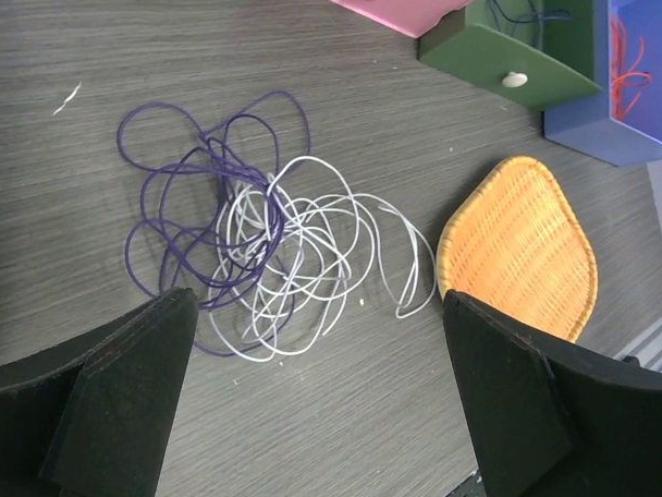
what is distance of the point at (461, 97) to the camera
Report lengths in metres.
0.411 m
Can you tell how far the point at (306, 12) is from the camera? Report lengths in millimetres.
331 mm
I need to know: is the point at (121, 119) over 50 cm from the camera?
No
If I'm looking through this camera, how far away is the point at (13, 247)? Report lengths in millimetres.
229 mm
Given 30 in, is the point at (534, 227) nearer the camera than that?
Yes
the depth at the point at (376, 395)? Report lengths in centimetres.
34.0 cm
